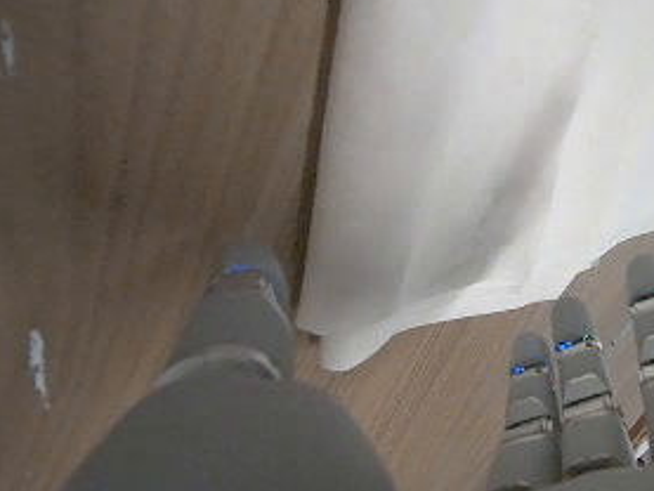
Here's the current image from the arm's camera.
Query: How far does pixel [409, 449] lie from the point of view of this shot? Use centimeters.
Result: ~31.7 cm.
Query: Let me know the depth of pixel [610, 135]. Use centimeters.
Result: ~23.0 cm.
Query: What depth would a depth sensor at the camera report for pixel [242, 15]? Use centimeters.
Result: ~14.7 cm.
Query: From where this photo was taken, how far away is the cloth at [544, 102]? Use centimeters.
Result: ~19.8 cm.
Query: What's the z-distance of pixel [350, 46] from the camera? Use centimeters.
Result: ~15.6 cm.
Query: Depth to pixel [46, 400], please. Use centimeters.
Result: ~17.8 cm.
